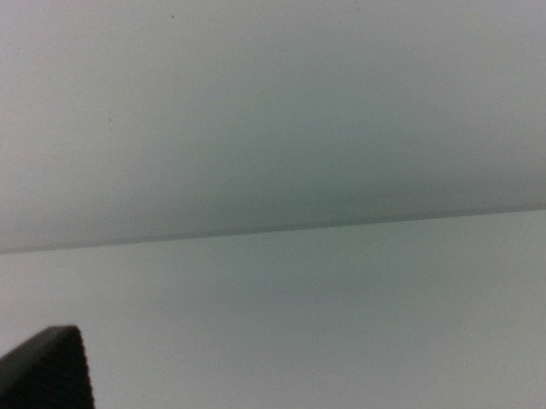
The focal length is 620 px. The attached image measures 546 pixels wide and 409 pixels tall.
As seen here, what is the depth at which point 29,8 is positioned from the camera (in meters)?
0.602

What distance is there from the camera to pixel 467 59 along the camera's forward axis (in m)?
0.600

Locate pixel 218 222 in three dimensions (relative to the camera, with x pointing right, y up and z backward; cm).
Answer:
(-6.0, -2.0, -68.2)

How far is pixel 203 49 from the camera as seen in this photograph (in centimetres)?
60.7

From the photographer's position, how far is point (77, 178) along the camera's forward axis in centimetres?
67.0

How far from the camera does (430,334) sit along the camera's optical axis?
43.6 centimetres

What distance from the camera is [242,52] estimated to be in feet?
1.989

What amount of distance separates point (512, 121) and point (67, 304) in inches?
18.05

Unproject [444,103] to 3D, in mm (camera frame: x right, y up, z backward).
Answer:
(172, 102, -618)

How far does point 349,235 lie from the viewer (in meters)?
0.593

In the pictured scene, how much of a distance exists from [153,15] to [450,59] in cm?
28.9

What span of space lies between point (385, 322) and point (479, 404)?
104mm

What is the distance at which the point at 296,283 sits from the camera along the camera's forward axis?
521 mm

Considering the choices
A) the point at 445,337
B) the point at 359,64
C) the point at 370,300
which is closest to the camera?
the point at 445,337

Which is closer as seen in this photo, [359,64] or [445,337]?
[445,337]

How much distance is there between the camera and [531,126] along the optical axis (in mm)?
624

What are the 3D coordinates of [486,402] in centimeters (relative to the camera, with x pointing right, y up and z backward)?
(12.8, -11.9, -36.6)

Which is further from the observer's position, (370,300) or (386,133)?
(386,133)

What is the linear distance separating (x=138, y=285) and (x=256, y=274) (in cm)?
10.3

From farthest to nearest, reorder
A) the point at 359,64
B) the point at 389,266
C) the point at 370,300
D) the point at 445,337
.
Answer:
the point at 359,64, the point at 389,266, the point at 370,300, the point at 445,337

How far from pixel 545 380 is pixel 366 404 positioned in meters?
0.113

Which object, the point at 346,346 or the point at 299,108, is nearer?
the point at 346,346

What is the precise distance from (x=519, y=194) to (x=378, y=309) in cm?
27.5
